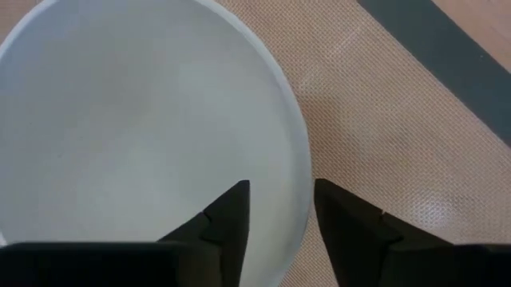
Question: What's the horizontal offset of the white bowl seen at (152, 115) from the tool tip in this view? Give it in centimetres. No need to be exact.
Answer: 8 centimetres to the left, more or less.

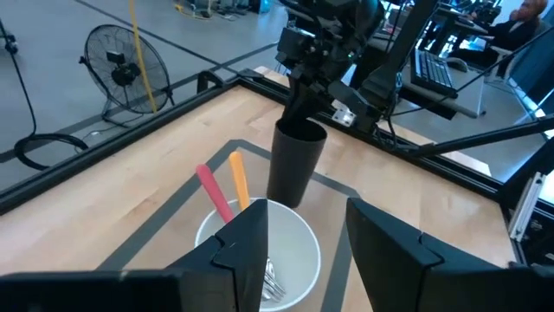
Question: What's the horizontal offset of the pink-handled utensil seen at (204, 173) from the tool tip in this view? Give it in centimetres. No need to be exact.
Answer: 10 centimetres to the left, more or less.

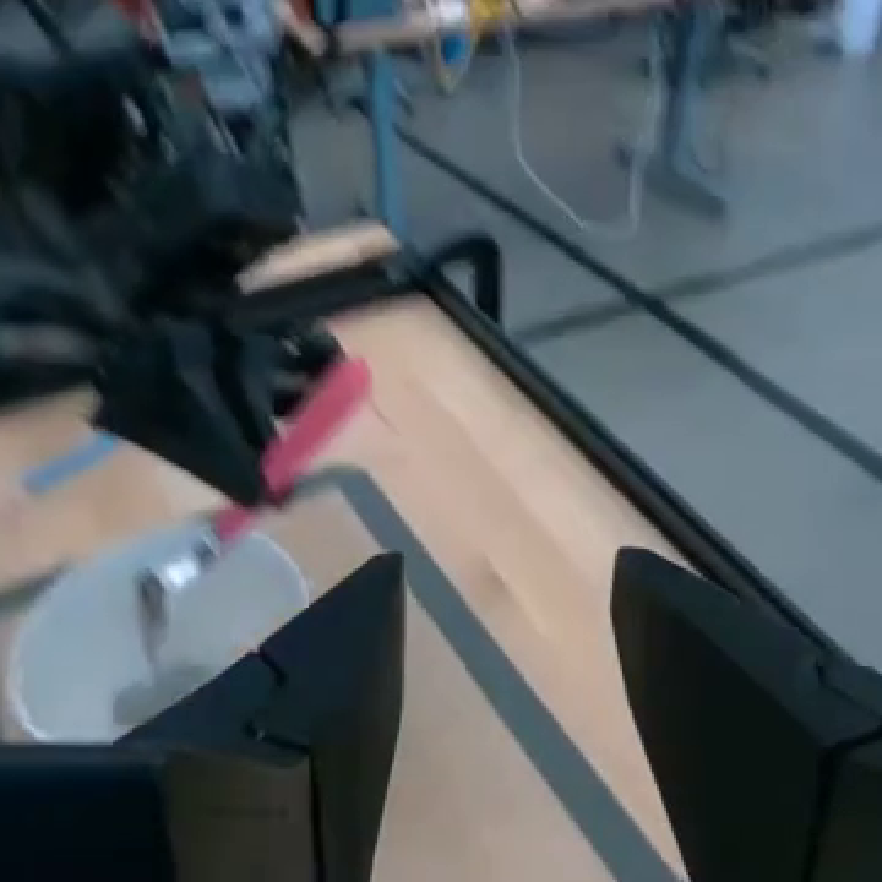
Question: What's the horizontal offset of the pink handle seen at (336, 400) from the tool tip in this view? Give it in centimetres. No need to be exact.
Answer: 4 centimetres to the left, more or less.

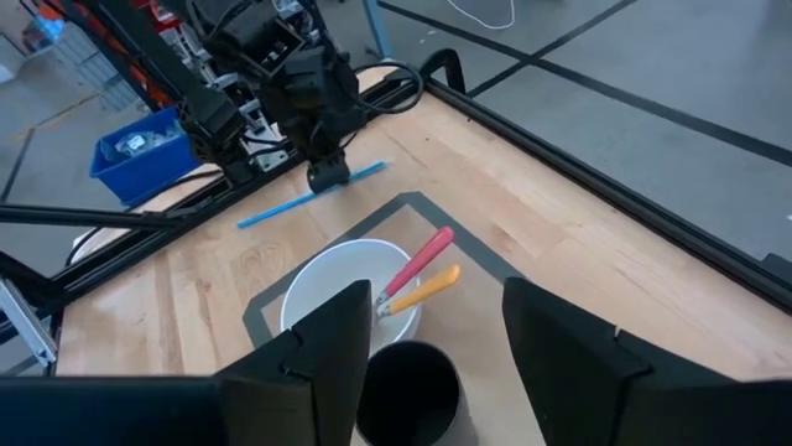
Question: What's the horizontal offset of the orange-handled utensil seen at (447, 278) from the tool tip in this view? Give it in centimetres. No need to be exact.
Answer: 3 centimetres to the right, more or less.

